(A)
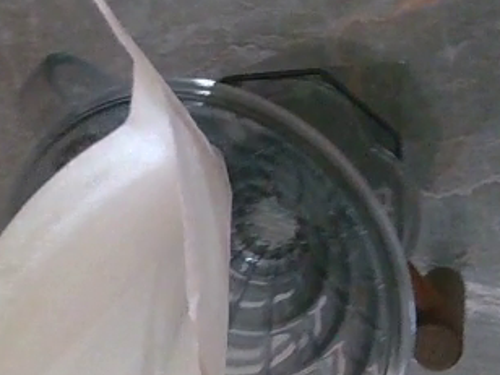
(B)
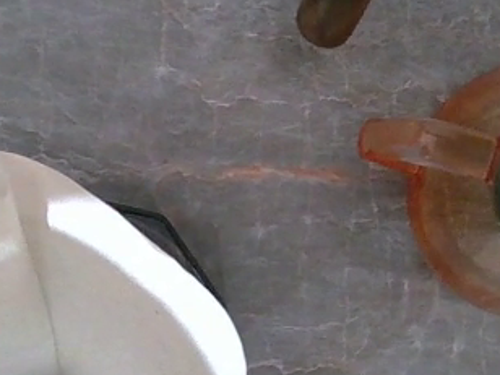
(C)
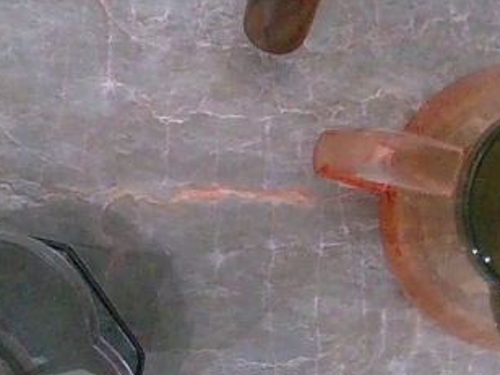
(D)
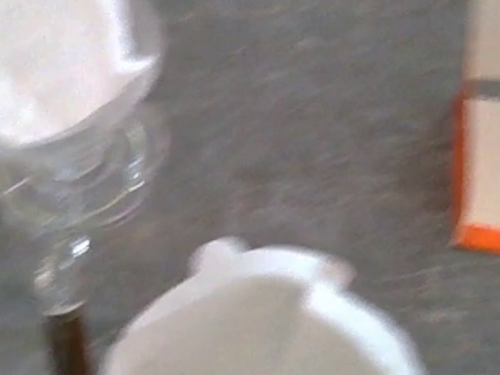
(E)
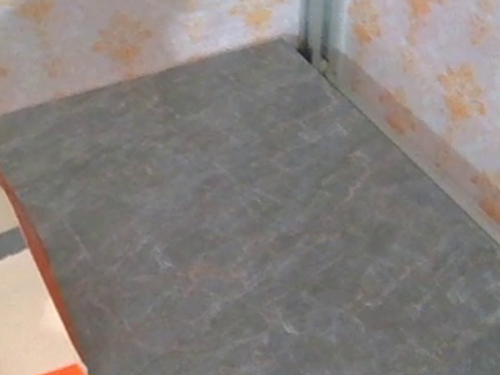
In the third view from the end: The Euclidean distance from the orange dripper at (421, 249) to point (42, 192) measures 146 millimeters.
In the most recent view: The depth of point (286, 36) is 702 millimeters.
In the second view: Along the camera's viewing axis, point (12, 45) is 266 millimeters out.
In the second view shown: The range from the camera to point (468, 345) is 278 millimeters.
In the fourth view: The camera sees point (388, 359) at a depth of 211 millimeters.
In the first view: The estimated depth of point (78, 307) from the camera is 131 millimeters.
